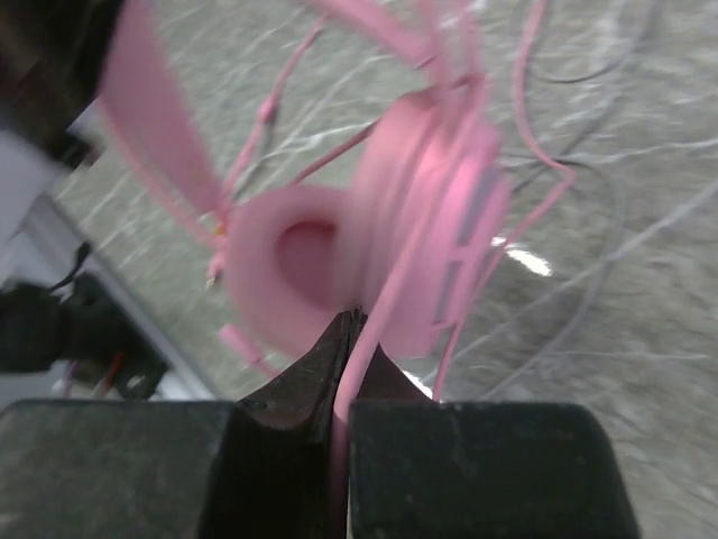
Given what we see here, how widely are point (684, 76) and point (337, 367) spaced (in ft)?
1.17

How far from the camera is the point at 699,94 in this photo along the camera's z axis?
1.007 ft

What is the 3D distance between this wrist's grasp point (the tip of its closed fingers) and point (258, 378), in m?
0.30

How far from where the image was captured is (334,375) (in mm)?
92

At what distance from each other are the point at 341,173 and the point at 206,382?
0.25 meters

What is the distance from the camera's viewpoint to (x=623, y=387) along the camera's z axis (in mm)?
294

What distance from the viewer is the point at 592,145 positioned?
331 millimetres

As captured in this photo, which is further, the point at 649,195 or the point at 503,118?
the point at 503,118

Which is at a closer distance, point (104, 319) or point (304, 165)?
point (304, 165)

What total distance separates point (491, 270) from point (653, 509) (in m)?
0.19

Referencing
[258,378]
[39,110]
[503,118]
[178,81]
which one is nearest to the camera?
[39,110]

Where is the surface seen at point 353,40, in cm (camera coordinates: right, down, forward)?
(-1.4, -23.3, 45.2)

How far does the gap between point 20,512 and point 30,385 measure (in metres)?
0.70

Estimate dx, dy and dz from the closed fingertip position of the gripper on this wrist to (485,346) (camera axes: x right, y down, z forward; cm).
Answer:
(9.6, 4.2, 18.9)

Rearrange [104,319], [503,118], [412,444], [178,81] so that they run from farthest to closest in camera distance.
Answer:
[178,81]
[104,319]
[503,118]
[412,444]

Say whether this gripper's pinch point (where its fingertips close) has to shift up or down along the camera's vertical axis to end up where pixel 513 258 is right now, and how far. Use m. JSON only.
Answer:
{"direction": "up", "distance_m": 0.025}

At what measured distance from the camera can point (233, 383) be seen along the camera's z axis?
43.5 centimetres

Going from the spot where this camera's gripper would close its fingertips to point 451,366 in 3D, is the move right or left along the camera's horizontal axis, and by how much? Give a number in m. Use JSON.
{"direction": "right", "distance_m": 0.071}

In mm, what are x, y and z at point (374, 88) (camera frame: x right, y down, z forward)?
(7, -174, 429)

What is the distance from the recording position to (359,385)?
0.09m

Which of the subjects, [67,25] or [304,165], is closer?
[67,25]

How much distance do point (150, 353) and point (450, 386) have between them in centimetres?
33.5

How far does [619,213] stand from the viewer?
0.32 m

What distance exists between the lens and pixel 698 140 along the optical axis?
302 mm

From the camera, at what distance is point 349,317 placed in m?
0.14

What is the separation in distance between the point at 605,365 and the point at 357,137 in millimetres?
283

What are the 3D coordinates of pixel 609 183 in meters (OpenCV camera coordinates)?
(0.178, -0.061, 0.322)
